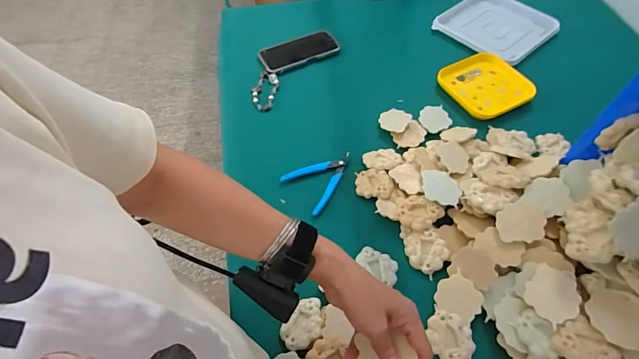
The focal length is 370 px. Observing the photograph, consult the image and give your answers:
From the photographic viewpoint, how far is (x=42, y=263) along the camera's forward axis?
0.468 ft

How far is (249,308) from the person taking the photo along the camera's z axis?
19.10 inches

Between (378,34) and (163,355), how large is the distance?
78.4 cm

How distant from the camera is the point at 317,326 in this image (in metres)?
0.457

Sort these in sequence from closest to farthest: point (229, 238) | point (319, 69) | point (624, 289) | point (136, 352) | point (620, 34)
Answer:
1. point (136, 352)
2. point (229, 238)
3. point (624, 289)
4. point (319, 69)
5. point (620, 34)

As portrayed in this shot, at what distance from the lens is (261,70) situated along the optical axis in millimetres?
775

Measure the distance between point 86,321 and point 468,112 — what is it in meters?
0.680

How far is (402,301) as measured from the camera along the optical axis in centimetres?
35.1

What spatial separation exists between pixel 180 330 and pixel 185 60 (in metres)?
1.975

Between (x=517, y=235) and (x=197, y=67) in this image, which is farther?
(x=197, y=67)

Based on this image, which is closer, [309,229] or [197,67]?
[309,229]

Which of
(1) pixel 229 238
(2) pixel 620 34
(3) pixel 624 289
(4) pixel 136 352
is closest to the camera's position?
(4) pixel 136 352

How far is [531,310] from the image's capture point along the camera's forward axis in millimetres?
447

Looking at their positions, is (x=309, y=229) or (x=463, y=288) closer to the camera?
(x=309, y=229)

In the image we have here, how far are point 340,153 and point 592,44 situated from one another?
2.334ft

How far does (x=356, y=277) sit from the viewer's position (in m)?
0.340

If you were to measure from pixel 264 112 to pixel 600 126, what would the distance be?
52.7 centimetres

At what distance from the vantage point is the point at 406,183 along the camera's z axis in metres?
0.568

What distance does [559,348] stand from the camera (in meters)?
0.412

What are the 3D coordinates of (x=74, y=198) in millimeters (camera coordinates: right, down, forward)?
(-111, 9, 165)

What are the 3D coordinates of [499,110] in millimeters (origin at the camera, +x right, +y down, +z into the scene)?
(330, -127, 671)

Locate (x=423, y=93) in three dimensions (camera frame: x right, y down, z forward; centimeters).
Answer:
(20.4, -16.8, 71.6)

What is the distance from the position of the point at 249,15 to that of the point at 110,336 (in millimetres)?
868
